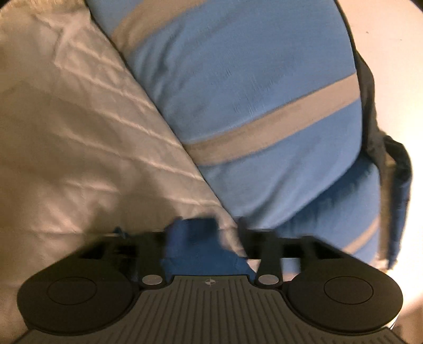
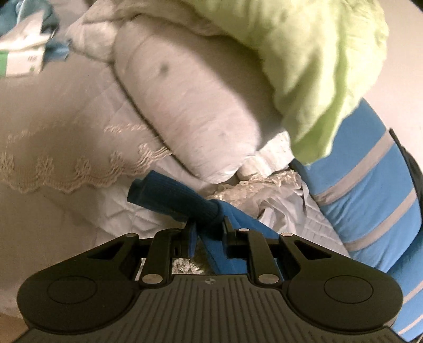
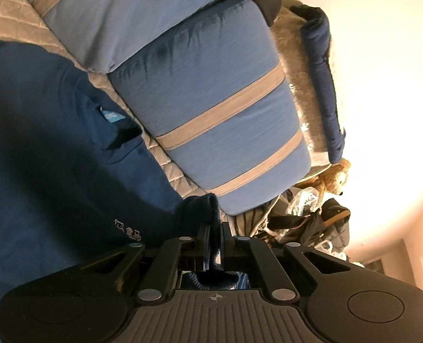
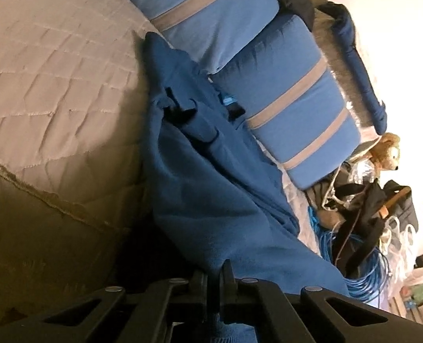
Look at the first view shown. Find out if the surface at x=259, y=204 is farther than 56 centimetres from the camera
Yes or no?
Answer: No.
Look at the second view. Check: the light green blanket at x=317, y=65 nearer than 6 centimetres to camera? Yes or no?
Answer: No.
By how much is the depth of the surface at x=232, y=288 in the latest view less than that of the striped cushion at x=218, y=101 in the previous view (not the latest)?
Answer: 33.2 centimetres.
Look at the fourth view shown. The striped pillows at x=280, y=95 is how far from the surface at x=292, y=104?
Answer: ~5.5 centimetres.
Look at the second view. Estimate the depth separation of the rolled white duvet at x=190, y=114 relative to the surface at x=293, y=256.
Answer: ~15.5 centimetres.
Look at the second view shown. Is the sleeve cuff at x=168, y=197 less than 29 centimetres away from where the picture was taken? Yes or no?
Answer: Yes.
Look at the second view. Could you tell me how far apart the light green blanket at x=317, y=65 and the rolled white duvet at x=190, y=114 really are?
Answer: ~15.2 centimetres.
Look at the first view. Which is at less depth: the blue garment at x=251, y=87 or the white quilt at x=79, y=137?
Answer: The white quilt.
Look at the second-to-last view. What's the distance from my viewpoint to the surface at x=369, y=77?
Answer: ~72.0 centimetres.
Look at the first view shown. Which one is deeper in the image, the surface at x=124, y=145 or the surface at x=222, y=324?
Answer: The surface at x=124, y=145.
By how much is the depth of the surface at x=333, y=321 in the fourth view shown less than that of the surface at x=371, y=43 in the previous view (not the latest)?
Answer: 53.6 centimetres.
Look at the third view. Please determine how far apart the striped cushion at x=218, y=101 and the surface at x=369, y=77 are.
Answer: ~75.3 centimetres.
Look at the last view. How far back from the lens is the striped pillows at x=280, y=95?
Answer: ~79.2 centimetres.
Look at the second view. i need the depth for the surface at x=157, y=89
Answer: ~23.6 centimetres.
